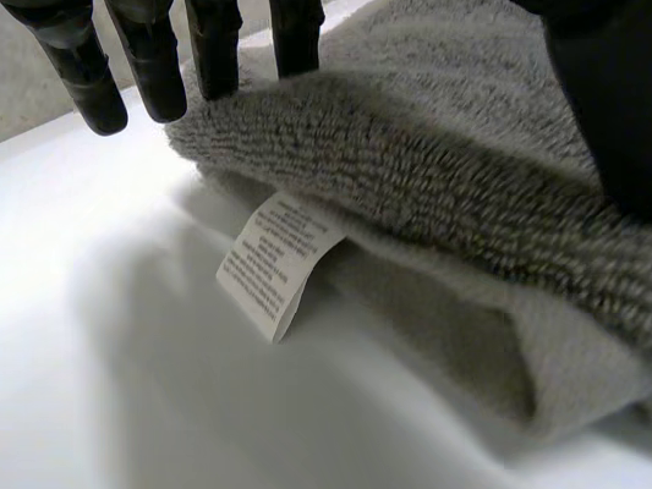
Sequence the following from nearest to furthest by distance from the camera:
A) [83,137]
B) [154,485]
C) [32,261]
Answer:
[154,485] → [32,261] → [83,137]

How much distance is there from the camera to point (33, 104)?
578mm

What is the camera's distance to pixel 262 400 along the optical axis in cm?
21.7

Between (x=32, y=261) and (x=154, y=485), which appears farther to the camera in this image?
(x=32, y=261)

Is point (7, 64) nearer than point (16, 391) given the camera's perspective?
No

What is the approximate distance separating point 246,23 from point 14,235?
0.494 metres

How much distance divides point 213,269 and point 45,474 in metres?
0.139

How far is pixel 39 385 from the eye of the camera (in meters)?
0.249

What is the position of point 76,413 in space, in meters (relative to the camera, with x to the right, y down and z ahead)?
(-0.124, 0.084, 0.231)

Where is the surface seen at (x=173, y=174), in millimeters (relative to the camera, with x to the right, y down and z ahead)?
(-132, -61, 411)

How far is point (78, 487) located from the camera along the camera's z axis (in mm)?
200

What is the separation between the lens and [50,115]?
591 millimetres

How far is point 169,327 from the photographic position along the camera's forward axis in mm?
266

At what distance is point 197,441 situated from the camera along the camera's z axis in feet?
0.677

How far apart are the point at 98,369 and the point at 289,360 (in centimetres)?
10.6

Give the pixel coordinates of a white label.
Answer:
(278, 261)

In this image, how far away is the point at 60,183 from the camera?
432 millimetres

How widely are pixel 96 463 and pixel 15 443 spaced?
4.9 centimetres
